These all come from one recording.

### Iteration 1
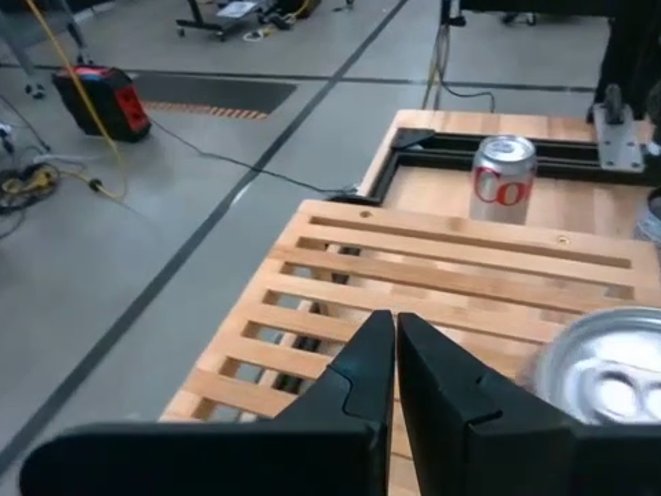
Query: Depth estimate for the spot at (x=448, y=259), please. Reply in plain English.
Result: Along the camera's viewing axis, the spot at (x=448, y=259) is 11.6 in out.
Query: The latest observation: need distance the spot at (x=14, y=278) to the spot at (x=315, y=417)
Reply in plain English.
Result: A string stretched from the spot at (x=14, y=278) to the spot at (x=315, y=417) would measure 93.6 in.
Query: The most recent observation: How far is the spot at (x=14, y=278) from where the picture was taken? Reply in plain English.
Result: The distance between the lens and the spot at (x=14, y=278) is 78.6 in.

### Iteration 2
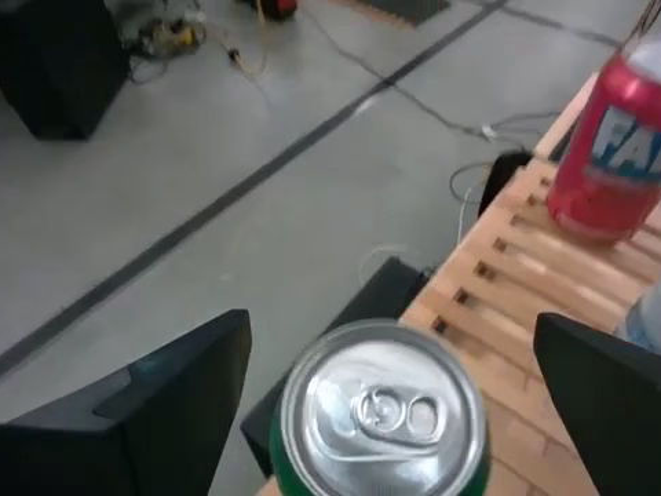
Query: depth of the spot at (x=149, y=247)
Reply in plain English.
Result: The range from the camera to the spot at (x=149, y=247) is 64.0 in.
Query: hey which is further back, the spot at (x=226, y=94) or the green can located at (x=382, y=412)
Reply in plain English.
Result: Of the pair the spot at (x=226, y=94) and the green can located at (x=382, y=412), the one farther out is the spot at (x=226, y=94).
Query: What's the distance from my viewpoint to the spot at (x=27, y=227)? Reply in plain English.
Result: In this image, the depth of the spot at (x=27, y=227) is roughly 67.3 in.
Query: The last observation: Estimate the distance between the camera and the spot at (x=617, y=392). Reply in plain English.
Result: The image puts the spot at (x=617, y=392) at a depth of 2.9 in.
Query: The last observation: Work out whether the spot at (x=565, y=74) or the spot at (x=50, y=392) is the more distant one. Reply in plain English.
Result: Of the spot at (x=565, y=74) and the spot at (x=50, y=392), the more remote from the camera is the spot at (x=565, y=74).
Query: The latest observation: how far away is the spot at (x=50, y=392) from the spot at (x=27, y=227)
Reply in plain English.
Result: Straight-line distance, the spot at (x=27, y=227) to the spot at (x=50, y=392): 28.1 in.
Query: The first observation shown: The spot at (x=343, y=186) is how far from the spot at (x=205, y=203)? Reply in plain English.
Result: The estimated distance from the spot at (x=343, y=186) to the spot at (x=205, y=203) is 26.5 in.
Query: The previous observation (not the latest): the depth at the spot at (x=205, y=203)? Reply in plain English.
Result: The camera is separated from the spot at (x=205, y=203) by 86.4 in.
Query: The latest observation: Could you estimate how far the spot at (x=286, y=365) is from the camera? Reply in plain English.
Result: The spot at (x=286, y=365) lies at roughly 52.1 in from the camera.
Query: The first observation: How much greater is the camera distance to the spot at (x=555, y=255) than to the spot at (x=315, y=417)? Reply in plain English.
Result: Along the optical axis, the spot at (x=555, y=255) lies beyond the spot at (x=315, y=417) by 9.0 in.
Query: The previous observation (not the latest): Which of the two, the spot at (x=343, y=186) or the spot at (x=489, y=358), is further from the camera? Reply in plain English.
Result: Of the pair the spot at (x=343, y=186) and the spot at (x=489, y=358), the one farther out is the spot at (x=343, y=186).
